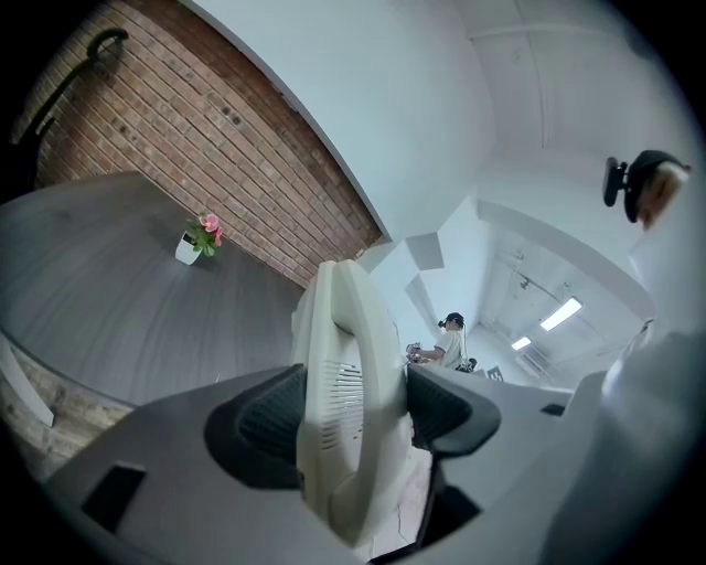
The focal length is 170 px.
Less than 200 inches between the lens and the surface at (416, 334)?
Answer: yes
Would you say the surface at (388, 189) or the surface at (348, 249) is farther from the camera?
Answer: the surface at (348, 249)
Need to know how much deeper the surface at (324, 156) is than the surface at (238, 170). (in inches)
Answer: around 5.9 inches
distance camera the surface at (220, 292)
(in inches)
Answer: around 16.6 inches
